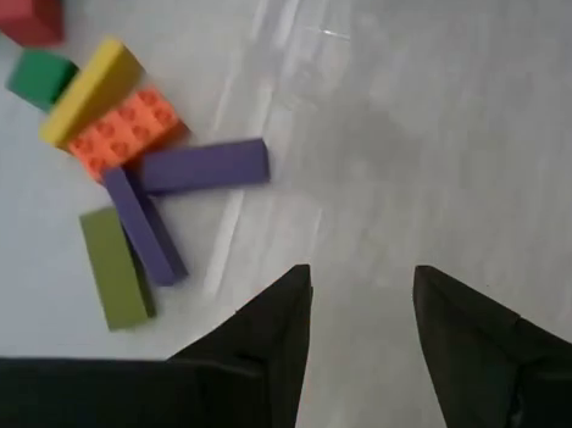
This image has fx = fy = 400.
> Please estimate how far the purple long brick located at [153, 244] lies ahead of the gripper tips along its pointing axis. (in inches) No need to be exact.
About 4 in.
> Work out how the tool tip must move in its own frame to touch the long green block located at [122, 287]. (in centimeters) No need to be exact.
It's 12 cm left, 6 cm down and 11 cm forward.
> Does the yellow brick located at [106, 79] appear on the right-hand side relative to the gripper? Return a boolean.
false
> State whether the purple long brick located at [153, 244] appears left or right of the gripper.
Left, as far as I can tell.
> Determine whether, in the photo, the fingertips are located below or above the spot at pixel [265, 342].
In the photo, the fingertips are above the spot at pixel [265, 342].
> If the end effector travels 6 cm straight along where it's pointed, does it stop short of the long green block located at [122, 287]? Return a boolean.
true
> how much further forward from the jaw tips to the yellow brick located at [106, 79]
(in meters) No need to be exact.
0.16 m from the fingertips.
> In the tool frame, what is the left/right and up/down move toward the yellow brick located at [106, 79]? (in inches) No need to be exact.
The in-plane displacement from the gripper axis to the yellow brick located at [106, 79] amounts to 6 in left and 2 in up.
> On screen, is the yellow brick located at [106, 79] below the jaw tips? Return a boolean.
False.
